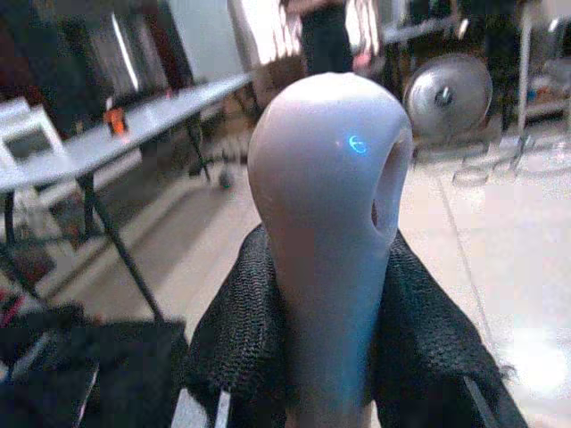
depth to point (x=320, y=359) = 6.7 centimetres.
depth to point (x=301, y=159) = 5.9 centimetres.
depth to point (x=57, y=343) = 100.4 centimetres.
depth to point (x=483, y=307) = 103.4 centimetres.
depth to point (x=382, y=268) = 6.2 centimetres.
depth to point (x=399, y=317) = 6.7 centimetres.
